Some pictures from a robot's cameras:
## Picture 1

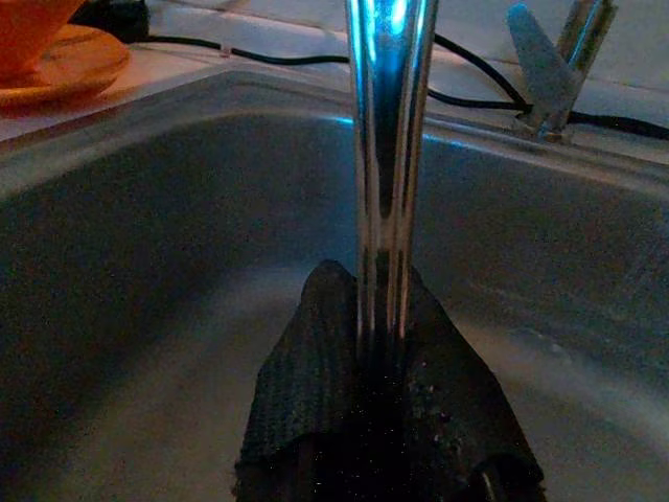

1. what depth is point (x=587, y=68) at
11 in
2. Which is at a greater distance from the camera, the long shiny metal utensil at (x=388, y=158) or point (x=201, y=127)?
point (x=201, y=127)
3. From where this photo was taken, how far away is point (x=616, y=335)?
12 in
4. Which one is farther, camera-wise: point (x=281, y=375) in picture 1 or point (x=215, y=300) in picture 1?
point (x=215, y=300) in picture 1
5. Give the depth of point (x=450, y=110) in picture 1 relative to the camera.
13 in
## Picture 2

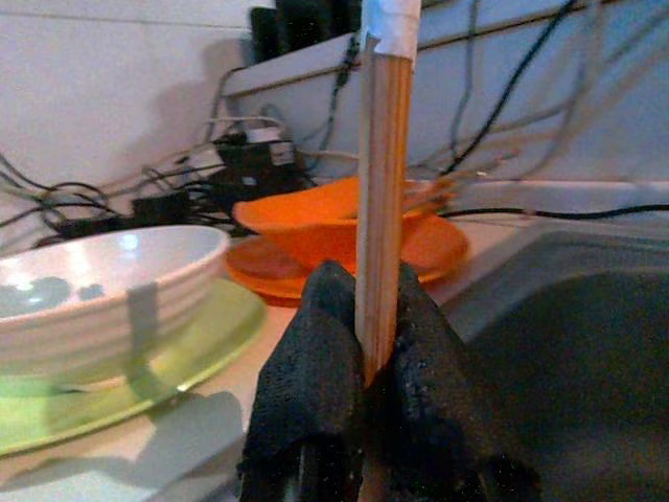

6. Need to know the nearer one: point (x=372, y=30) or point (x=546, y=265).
point (x=372, y=30)
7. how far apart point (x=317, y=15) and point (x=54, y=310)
25 in
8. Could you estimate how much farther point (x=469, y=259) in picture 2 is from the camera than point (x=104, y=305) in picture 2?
7 in
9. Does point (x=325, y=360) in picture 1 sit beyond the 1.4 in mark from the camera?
yes
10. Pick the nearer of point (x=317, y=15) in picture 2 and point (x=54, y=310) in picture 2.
point (x=54, y=310) in picture 2
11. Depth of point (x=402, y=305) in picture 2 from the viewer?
3 in
